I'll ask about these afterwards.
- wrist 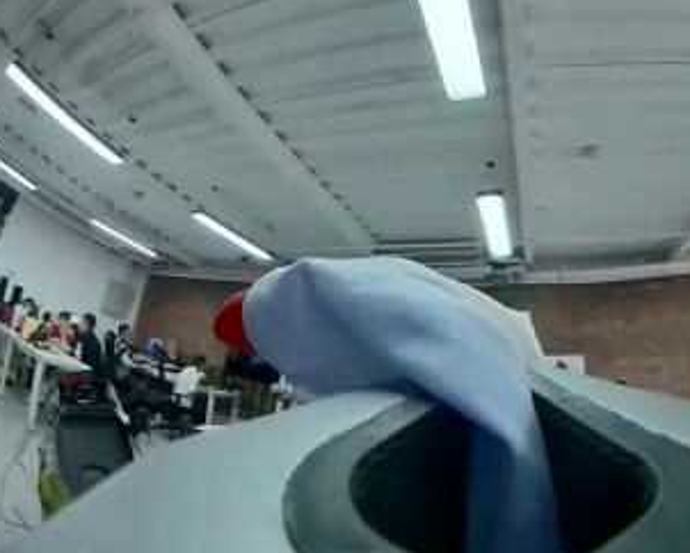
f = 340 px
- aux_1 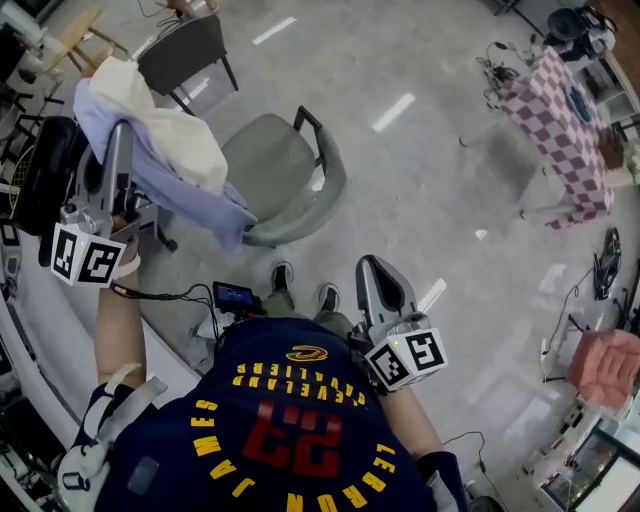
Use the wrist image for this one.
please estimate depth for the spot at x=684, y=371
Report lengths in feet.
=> 9.6 ft
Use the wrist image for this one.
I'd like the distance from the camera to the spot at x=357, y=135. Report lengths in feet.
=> 8.6 ft
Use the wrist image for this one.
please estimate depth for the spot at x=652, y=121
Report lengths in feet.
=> 5.1 ft
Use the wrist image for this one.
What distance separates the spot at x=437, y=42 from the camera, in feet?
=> 4.0 ft
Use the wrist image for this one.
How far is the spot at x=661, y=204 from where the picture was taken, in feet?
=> 7.8 ft
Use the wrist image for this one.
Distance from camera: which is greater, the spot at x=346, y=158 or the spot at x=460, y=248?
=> the spot at x=460, y=248
